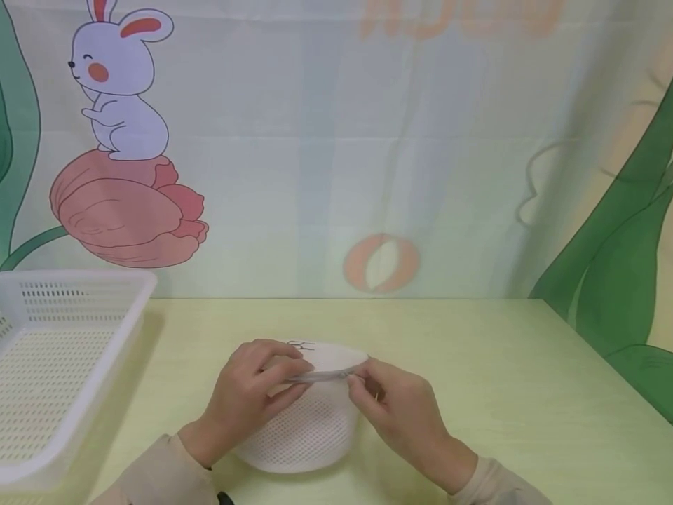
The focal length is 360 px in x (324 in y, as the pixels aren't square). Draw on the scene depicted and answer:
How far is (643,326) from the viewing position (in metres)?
0.54

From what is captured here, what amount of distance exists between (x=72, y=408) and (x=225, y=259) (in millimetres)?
335

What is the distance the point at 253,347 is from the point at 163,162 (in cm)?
34.6

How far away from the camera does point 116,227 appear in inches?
22.65

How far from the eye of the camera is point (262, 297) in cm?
68.7

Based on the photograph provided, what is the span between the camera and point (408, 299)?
750 mm

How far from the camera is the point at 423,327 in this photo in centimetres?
66.7

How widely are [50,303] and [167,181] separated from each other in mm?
301

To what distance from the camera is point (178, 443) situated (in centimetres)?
33.0

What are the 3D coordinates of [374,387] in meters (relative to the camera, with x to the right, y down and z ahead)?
(0.038, 0.150, 0.366)

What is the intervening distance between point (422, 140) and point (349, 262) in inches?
10.20

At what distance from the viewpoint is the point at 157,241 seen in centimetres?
59.9

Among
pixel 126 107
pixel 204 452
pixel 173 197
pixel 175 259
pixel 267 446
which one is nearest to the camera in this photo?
pixel 204 452

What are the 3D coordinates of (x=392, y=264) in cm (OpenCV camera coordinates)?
(10.3, 2.4, 68.9)

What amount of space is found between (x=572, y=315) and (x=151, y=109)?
78.8 cm

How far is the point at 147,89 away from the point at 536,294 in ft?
2.60

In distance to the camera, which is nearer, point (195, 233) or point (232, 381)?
point (232, 381)

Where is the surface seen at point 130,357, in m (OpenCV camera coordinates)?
(-0.314, 0.177, 0.530)

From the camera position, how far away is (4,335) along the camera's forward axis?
531mm

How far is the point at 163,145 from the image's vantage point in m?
0.51

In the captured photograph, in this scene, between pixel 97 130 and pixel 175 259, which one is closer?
pixel 97 130

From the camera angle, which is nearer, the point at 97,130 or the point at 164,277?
the point at 97,130

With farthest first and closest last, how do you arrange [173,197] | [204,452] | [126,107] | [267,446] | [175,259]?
[175,259] → [173,197] → [126,107] → [267,446] → [204,452]
